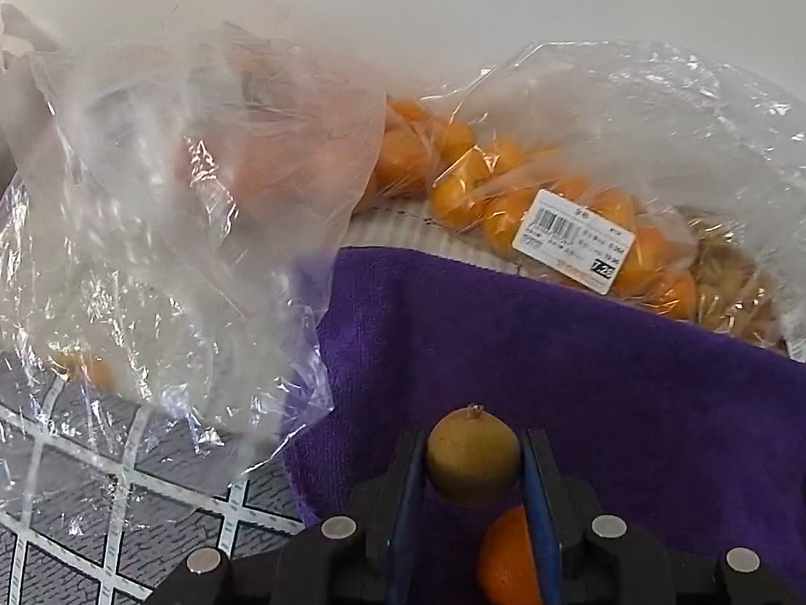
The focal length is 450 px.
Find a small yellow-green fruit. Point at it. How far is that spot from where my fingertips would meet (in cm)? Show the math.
Where the fingertips would meet: at (470, 445), depth ≈ 13.1 cm
Small yellow-green fruit: at (473, 455), depth ≈ 10.5 cm
Ahead = object depth − fingertip depth = 10.5 − 13.1 = -2.6 cm
Right of the fingertips ≈ 0.1 cm
Down from the fingertips ≈ -0.4 cm
Straight-line distance = √(ahead² + right² + down²) = √((-2.6)² + 0.1² + (-0.4)²) = 2.6 cm
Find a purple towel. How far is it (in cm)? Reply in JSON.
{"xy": [625, 348], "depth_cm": 19.4}
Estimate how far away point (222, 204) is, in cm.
14.9
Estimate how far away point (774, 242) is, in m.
0.258
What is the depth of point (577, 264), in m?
0.230
